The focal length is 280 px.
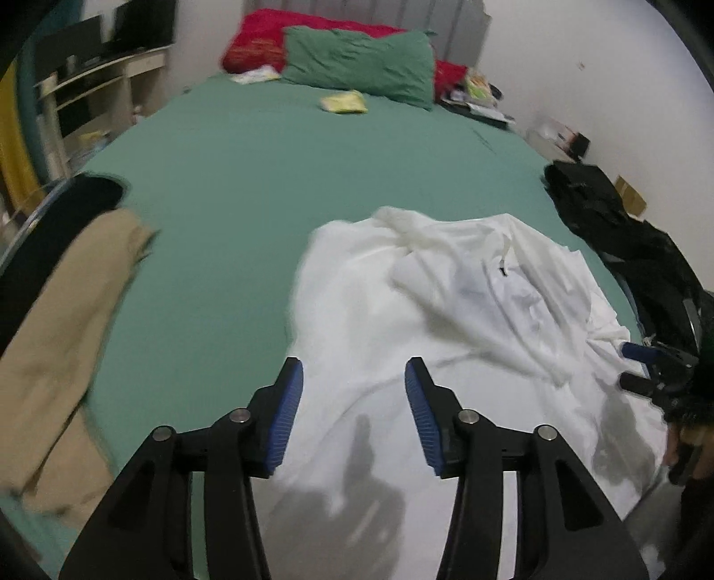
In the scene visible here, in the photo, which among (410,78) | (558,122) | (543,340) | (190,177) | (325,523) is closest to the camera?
(325,523)

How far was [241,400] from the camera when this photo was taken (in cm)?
17.3

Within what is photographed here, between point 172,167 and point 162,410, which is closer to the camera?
point 162,410

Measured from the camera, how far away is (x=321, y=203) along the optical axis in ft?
1.08

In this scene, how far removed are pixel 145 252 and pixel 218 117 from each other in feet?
1.53

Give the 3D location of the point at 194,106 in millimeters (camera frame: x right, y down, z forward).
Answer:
(-467, -535, 566)

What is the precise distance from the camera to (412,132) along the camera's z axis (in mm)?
593

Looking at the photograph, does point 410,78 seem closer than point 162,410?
No

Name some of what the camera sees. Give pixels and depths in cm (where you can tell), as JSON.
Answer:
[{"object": "green bed", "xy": [250, 177], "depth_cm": 34.4}, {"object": "red pillow", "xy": [259, 39]}, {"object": "large white garment", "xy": [446, 312], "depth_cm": 22.7}, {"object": "green pillow", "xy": [361, 71], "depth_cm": 78.9}, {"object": "tan garment", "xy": [58, 335]}, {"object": "yellow packet", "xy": [344, 102], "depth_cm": 59.9}]

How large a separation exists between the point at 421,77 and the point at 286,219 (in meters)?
0.92

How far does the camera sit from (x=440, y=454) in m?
0.06

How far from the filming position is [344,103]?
0.60 meters

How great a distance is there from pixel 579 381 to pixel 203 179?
1.778ft

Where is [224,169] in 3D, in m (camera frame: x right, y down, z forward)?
(-0.195, -0.179, 0.350)

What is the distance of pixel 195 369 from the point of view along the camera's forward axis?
0.582 feet

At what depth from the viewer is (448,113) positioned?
92.3cm

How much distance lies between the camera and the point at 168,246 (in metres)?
0.24

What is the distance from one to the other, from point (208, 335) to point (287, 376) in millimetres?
135
